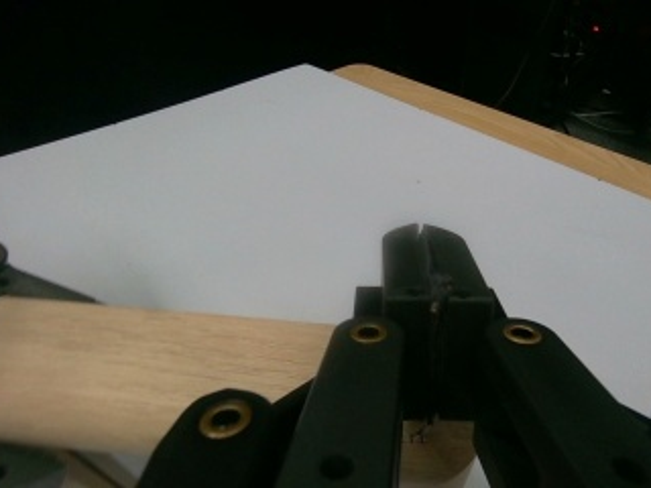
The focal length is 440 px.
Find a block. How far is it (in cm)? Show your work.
Pixel: (137, 367)
Endpoints: (129, 452), (141, 310)
Span in the image = sqrt((141 - 129)^2 + (452 - 310)^2) = 143 px
Actual span ≈ 2.8 cm
Depth = focal length * actual span / span in the image = 440 * 2.8 / 143 = 8.6 cm
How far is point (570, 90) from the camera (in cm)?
171.3
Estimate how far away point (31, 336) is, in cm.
10.1
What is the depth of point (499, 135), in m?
0.476
